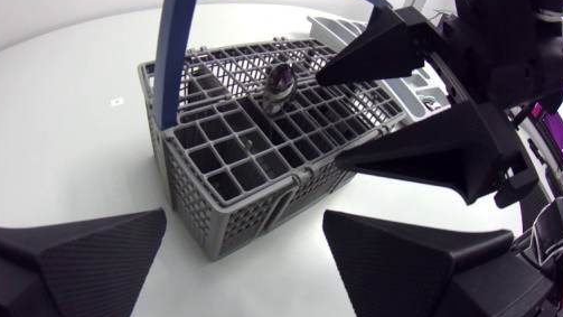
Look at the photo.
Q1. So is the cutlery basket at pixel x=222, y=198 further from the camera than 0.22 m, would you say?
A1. No.

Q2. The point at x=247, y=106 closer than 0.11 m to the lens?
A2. No.

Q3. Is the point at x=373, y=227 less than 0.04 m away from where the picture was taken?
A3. No.

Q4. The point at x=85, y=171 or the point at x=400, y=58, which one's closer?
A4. The point at x=400, y=58.

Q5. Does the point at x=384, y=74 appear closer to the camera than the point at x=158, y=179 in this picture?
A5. Yes.

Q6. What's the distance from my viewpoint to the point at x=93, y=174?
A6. 0.22 m, roughly.

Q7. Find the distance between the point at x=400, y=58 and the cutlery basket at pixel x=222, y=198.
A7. 0.16 m or so.

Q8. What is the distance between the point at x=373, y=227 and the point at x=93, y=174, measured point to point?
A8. Looks like 0.28 m.

